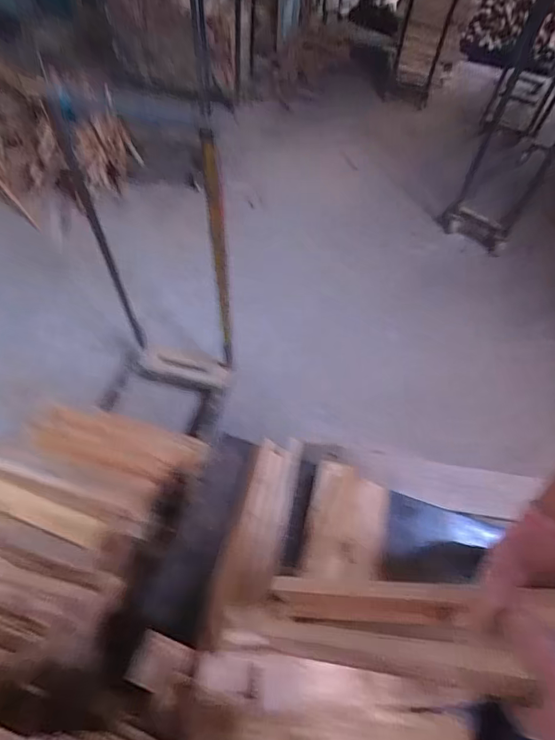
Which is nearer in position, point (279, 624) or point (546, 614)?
point (546, 614)

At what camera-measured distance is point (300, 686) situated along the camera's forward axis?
27.24 inches

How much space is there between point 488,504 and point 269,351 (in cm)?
123.4

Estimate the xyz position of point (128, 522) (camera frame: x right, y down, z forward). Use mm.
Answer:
(-395, 405, 1085)

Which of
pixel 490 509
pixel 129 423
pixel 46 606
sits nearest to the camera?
pixel 46 606

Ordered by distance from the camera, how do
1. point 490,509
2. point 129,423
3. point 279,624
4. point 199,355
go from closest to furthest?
point 279,624 → point 490,509 → point 129,423 → point 199,355

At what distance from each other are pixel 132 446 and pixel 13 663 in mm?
743

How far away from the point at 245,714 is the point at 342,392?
175.0cm

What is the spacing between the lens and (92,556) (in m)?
1.009

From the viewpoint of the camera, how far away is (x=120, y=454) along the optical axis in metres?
1.315

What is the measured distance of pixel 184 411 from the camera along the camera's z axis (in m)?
1.998

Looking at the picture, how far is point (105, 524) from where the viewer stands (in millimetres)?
1062

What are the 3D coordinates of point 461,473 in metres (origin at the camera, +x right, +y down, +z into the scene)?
(0.630, 0.352, 1.345)

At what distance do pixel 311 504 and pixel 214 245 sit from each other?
0.893 metres

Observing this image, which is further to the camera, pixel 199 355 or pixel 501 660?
pixel 199 355

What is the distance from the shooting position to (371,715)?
0.689 m

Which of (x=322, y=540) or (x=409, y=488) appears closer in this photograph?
(x=322, y=540)

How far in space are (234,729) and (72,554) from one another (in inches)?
23.08

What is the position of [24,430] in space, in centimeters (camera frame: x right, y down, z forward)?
(-80.3, 19.0, 129.2)

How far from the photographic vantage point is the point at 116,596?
0.945 meters

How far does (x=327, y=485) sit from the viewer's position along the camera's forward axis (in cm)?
92.7

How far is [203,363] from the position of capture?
1916 mm

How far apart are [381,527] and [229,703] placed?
1.382ft
